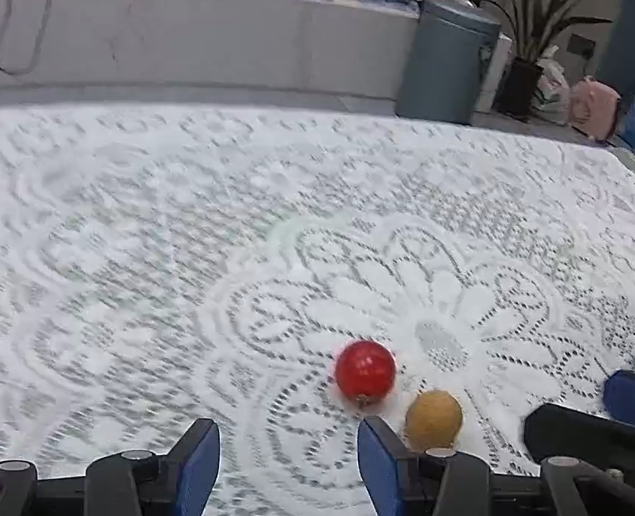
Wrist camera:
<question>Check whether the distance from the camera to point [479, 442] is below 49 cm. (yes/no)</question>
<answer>yes</answer>
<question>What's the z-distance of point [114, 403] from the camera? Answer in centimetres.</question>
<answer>around 22.4 cm</answer>
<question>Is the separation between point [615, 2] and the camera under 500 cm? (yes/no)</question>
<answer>yes</answer>
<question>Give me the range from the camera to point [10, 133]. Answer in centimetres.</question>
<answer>around 39.1 cm</answer>
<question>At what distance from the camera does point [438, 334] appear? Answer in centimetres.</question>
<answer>around 30.3 cm</answer>
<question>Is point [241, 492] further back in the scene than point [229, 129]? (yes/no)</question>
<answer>no</answer>
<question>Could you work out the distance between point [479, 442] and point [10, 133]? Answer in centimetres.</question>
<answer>around 39.7 cm</answer>
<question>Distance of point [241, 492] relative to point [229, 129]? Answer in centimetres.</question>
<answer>around 32.7 cm</answer>
